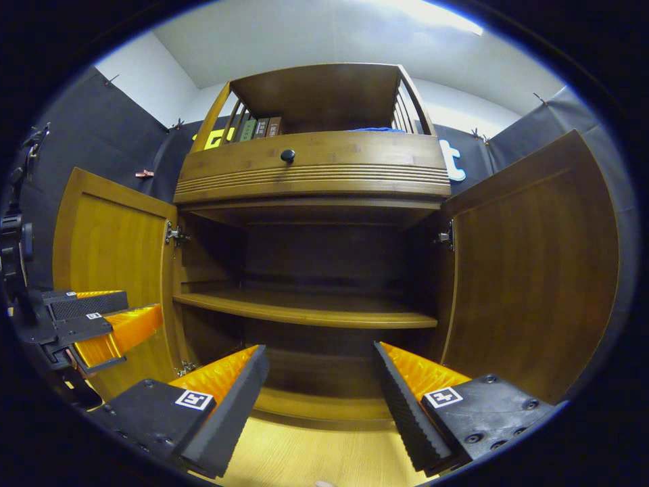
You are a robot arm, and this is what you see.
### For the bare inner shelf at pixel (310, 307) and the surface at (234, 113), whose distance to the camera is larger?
The surface at (234, 113).

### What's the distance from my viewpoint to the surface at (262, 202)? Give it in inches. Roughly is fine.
Roughly 15 inches.

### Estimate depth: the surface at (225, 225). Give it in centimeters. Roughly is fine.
Roughly 60 centimeters.

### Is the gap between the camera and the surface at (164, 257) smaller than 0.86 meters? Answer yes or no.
Yes.

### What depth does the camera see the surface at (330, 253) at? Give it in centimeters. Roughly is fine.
Roughly 70 centimeters.

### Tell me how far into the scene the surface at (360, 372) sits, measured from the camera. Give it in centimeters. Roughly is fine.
Roughly 60 centimeters.

